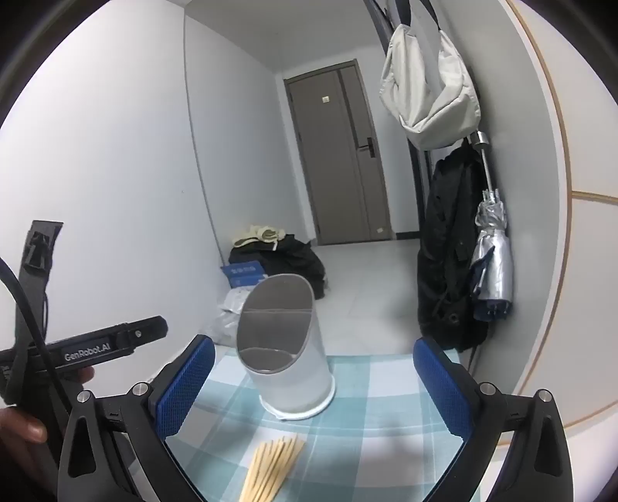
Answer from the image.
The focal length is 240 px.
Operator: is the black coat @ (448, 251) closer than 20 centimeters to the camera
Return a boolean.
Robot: false
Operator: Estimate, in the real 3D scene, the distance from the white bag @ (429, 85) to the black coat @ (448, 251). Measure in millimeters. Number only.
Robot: 341
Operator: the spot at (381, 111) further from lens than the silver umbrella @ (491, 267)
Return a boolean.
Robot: true
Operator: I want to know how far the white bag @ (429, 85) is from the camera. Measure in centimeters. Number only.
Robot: 33.0
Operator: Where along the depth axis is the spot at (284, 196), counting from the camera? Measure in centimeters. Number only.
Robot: 222.1
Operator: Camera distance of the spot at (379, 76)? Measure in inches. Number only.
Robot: 69.2
